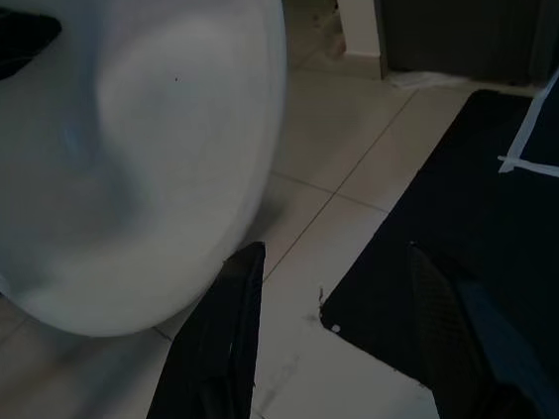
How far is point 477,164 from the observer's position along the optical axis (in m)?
0.91

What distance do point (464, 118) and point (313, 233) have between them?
496 millimetres

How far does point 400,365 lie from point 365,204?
379mm

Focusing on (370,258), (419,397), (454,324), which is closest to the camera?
(454,324)

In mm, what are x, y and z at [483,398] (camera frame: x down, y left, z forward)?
(32, -34, 66)

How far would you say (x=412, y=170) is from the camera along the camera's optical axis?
3.162 ft

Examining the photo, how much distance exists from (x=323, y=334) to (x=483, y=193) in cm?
46.1

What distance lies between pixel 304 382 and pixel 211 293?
0.71 metres

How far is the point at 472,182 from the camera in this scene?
0.88 metres

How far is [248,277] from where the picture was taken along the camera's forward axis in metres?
0.08

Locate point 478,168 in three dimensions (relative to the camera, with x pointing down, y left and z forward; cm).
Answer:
(-9.3, -45.6, 90.1)

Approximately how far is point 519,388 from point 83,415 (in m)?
1.01

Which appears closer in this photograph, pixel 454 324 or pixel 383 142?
pixel 454 324

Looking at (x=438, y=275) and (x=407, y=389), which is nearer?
(x=438, y=275)

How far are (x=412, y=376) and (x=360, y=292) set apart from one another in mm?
185

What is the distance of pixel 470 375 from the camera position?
70 mm

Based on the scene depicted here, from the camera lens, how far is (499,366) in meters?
0.07

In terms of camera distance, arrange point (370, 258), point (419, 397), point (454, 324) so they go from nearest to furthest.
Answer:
point (454, 324) < point (419, 397) < point (370, 258)

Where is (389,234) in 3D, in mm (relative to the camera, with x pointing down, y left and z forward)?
(55, -240, 871)

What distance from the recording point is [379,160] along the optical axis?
3.352 ft

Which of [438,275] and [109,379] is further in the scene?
[109,379]

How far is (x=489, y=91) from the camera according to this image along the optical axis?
1041 millimetres

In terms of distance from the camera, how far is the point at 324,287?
841 mm
